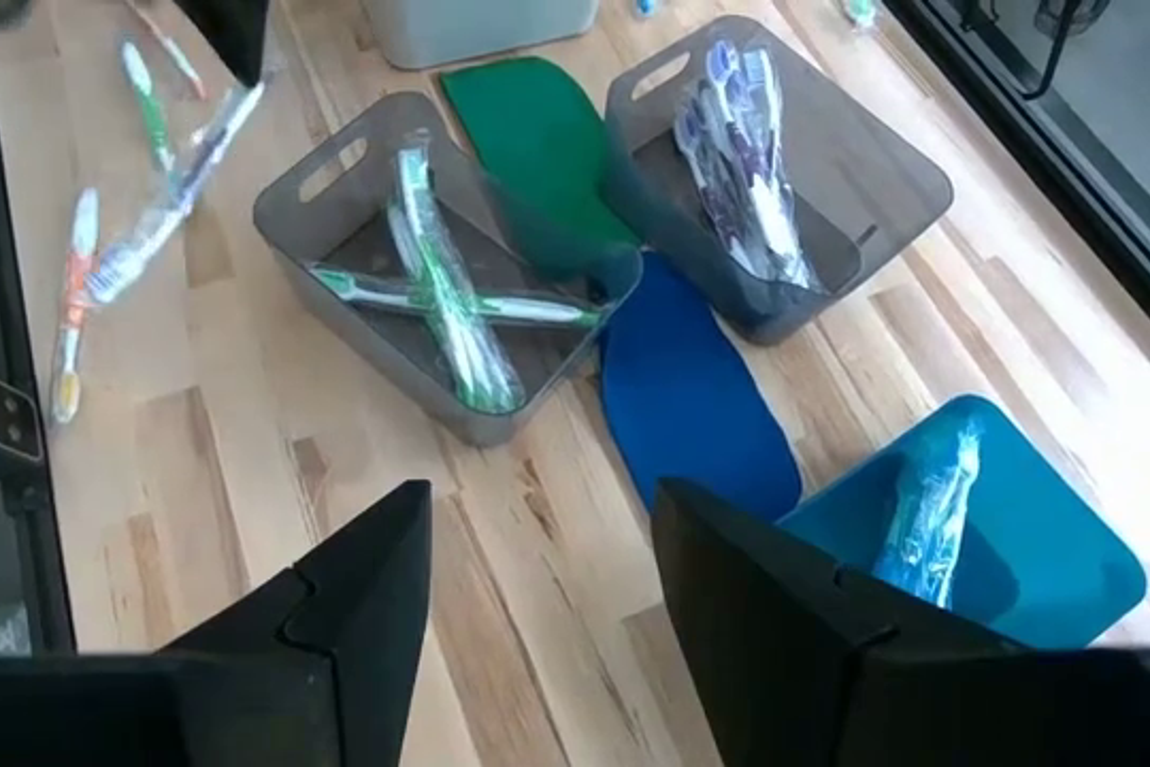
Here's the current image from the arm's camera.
To end up at the teal bin at column 1050, row 582, should the grey bin at column 869, row 188 be nudged left or right? Return JSON.
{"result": "right"}

Is the grey bin at column 869, row 188 less than 0.38 metres wide from edge to edge? Return JSON.
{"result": true}

To place the teal bin at column 1050, row 582 at the grey bin at column 869, row 188, would a person move it down or up in the picture? Return JSON.
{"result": "up"}

